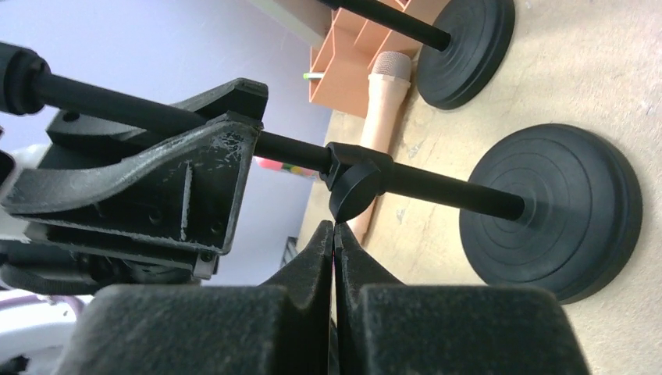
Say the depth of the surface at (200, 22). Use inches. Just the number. 23.0
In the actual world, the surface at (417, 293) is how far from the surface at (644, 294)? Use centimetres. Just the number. 18.6
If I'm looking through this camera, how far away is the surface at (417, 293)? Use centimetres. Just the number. 3.4
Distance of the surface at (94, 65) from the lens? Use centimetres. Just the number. 55.2
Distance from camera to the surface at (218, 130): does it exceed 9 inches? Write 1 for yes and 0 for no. 0
